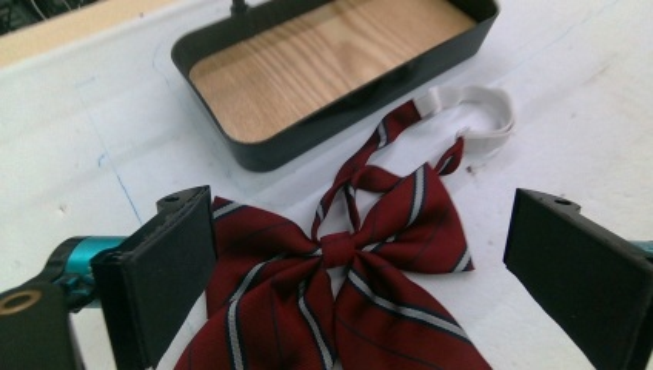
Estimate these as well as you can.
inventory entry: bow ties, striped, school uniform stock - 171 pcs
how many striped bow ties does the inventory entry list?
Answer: 171 pcs
Give me the depth of the spot at pixel (586, 116). [cm] Digits only.
Answer: 21
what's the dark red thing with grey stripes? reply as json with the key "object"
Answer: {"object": "bow tie"}
Say whether the spot at pixel (545, 179) sits closer to the lens than the spot at pixel (279, 40) does.
Answer: yes
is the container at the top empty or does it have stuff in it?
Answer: it looks empty.
How far is the spot at pixel (187, 255) located from the black tray at (233, 53)? [cm] Digits only.
Answer: 18
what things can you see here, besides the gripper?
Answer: a striped bow tie and a black tray on a white surface
whats closer to the camera the spot at pixel (187, 255) or the black tray at (233, 53)
Answer: spot at pixel (187, 255)
